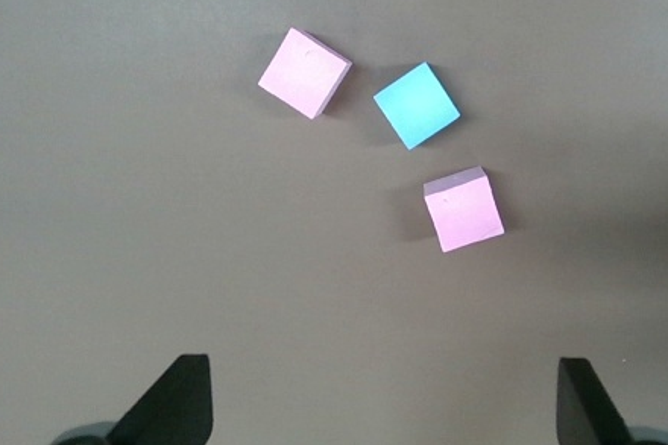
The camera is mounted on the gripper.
With respect to the gripper, is the pink block at (462, 204) located on the left or on the right? Answer: right
Teleop check — nudging the hand 7 inches forward, would it still be short of the pink block at (462, 204)? Answer yes or no. Answer: Yes
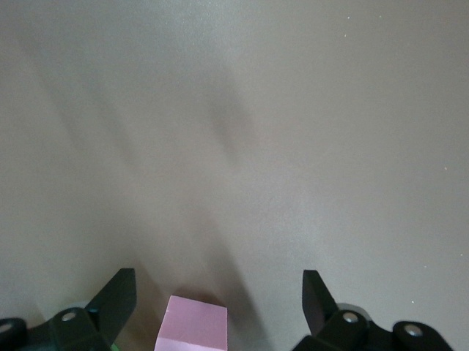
With respect to the gripper, is the pink block at (194, 325) located on the left or on the right? Answer: left
Teleop check — nudging the hand 5 inches forward, would it still be short of the pink block at (194, 325)? Answer yes or no. Answer: No
